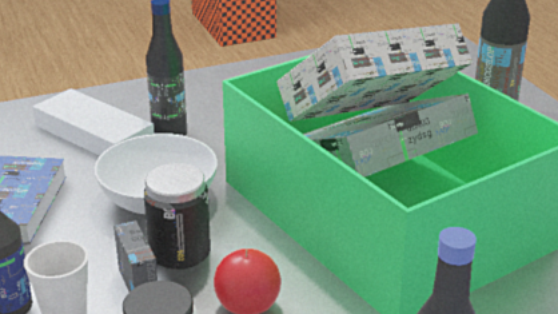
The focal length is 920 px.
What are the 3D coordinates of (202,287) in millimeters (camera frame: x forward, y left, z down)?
(1182, 98, 168)

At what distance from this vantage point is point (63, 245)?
1114 mm

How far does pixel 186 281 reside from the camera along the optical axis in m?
1.194

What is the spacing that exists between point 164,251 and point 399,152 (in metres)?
0.335

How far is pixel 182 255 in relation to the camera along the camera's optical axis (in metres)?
1.197

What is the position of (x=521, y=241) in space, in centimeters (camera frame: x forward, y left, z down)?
(119.0, -31.3, 10.9)

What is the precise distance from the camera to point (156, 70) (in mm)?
1440

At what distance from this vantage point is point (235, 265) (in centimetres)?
110.2

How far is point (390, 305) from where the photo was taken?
3.654ft

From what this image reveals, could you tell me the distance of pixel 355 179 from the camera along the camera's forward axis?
109.7 cm

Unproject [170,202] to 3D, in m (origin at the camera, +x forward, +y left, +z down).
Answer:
(1.157, 0.137, 0.057)

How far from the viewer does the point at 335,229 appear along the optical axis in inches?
46.03

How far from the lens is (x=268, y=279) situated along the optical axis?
110.0 centimetres
